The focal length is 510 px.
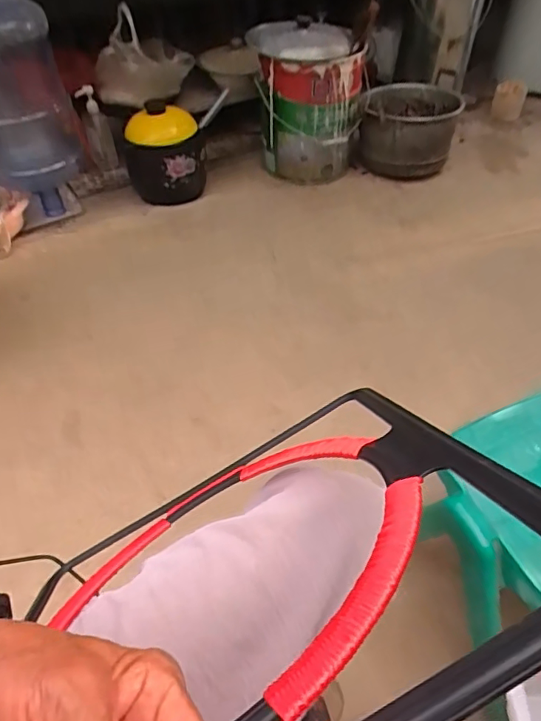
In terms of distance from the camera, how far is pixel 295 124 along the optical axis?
1444mm

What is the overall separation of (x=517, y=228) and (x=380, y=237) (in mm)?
372

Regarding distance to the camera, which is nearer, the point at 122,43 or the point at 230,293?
the point at 230,293

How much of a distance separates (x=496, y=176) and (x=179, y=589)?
1597 millimetres

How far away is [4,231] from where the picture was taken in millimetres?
1321

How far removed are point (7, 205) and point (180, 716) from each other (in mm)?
1531

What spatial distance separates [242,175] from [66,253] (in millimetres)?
589

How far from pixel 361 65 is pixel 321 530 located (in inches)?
51.83

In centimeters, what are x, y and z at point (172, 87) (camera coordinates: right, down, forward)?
(-29.9, -83.2, 162.6)

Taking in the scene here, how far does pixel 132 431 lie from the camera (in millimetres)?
1012

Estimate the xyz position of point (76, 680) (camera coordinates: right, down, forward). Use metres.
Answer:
(-0.069, 0.114, 0.174)

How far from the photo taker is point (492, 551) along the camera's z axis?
561 millimetres

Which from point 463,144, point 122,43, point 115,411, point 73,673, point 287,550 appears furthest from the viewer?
point 463,144

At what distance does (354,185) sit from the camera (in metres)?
1.554

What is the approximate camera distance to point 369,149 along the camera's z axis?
4.822ft

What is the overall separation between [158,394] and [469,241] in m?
0.885

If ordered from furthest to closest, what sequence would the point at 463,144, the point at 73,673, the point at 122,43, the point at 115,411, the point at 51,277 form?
1. the point at 463,144
2. the point at 122,43
3. the point at 51,277
4. the point at 115,411
5. the point at 73,673

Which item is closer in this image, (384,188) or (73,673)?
(73,673)

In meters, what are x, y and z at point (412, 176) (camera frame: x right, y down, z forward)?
(0.423, -0.541, 1.549)

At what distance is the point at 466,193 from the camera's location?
1.507m

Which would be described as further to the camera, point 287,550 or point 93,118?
point 93,118

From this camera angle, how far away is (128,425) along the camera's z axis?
1021 millimetres

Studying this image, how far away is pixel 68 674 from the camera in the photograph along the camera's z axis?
0.576ft
